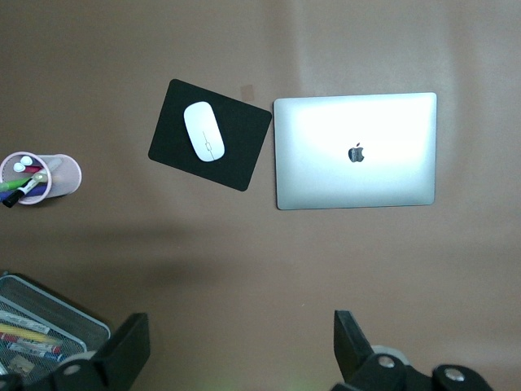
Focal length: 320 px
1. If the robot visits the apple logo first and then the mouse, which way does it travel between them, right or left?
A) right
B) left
B)
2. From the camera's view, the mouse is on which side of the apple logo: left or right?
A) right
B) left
B)
